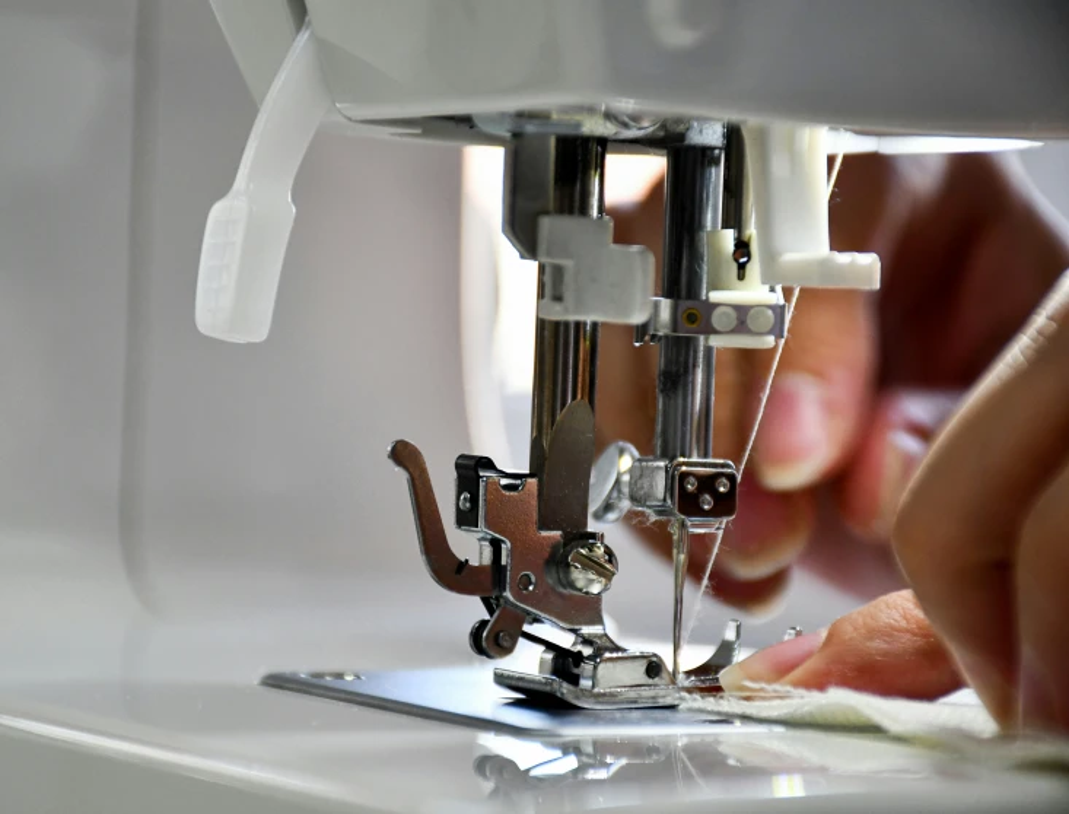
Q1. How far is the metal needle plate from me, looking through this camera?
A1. The camera is 346 millimeters from the metal needle plate.

